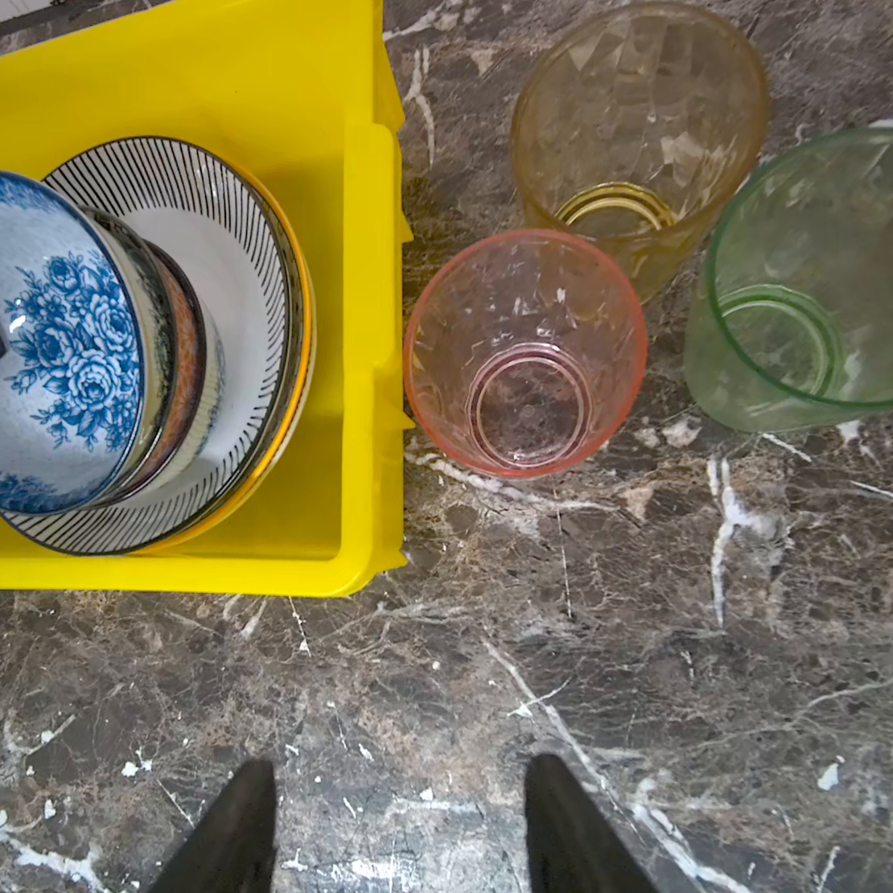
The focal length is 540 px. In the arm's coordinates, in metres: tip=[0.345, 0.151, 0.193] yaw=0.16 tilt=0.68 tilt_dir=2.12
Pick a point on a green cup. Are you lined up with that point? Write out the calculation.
Green cup: at (865, 279)
Where the gripper would land if lowered straight down: (503, 642)
Offset right in the image ≈ 0.152 m
Offset up in the image ≈ 0.140 m
Image right, in the arm's axes = (cos(yaw), sin(yaw)) = (cos(0.16), sin(0.16)) = (0.987, 0.159)
Image up, in the arm's axes = (-sin(yaw), cos(yaw)) = (-0.159, 0.987)
Move = offset right * image right + offset up * image up = 0.152 * (0.987, 0.159) + 0.140 * (-0.159, 0.987) = (0.128, 0.162) m
New position = tip + move = (0.345, 0.151) + (0.128, 0.162) = (0.473, 0.313) m
Length of the move = sqrt(0.128^2 + 0.162^2) = 0.206 m
Lined up (within 0.02 m)? 0.206 >= 0.02, so no
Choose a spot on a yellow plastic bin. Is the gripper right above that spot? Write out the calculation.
Yellow plastic bin: at (253, 78)
Where the gripper would land if lowered straight down: (503, 642)
Offset right in the image ≈ -0.102 m
Offset up in the image ≈ 0.254 m
Image right, in the arm's axes = (cos(yaw), sin(yaw)) = (cos(0.16), sin(0.16)) = (0.987, 0.159)
Image up, in the arm's axes = (-sin(yaw), cos(yaw)) = (-0.159, 0.987)
Move = offset right * image right + offset up * image up = -0.102 * (0.987, 0.159) + 0.254 * (-0.159, 0.987) = (-0.141, 0.234) m
New position = tip + move = (0.345, 0.151) + (-0.141, 0.234) = (0.204, 0.385) m
Length of the move = sqrt((-0.141)^2 + 0.234^2) = 0.273 m
Lined up (within 0.02 m)? 0.273 >= 0.02, so no
